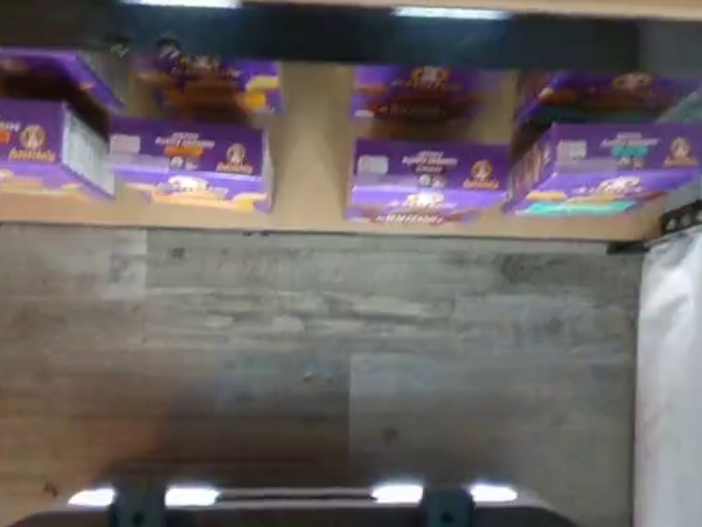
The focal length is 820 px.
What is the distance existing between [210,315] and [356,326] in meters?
0.177

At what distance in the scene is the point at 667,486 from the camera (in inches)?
36.46

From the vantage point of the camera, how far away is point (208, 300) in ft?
3.243

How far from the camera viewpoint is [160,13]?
307 mm

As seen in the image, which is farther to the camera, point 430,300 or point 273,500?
point 430,300

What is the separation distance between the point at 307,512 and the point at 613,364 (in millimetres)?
503

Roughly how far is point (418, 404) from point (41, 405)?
1.462 ft

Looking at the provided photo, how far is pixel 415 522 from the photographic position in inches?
25.64

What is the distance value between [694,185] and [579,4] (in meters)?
0.738

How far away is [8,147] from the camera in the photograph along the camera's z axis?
2.359 feet

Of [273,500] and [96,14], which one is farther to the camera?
[273,500]

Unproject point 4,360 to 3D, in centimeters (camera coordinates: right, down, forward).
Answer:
(-40.9, 11.5, 97.4)

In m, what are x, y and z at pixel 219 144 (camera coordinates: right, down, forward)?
(-0.116, -0.105, 0.729)

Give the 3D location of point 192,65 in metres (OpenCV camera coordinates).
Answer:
(-0.149, -0.186, 0.779)

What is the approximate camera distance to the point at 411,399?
988mm

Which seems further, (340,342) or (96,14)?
(340,342)

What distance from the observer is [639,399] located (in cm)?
97.4

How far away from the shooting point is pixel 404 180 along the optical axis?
73.2 cm

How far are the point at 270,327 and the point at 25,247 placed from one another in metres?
0.307

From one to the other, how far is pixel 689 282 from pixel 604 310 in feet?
0.369

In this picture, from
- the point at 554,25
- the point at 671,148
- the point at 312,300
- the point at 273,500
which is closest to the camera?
the point at 554,25

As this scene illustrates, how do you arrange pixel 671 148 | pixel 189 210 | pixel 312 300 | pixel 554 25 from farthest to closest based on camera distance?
pixel 312 300 > pixel 189 210 > pixel 671 148 > pixel 554 25

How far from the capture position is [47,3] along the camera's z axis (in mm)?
305
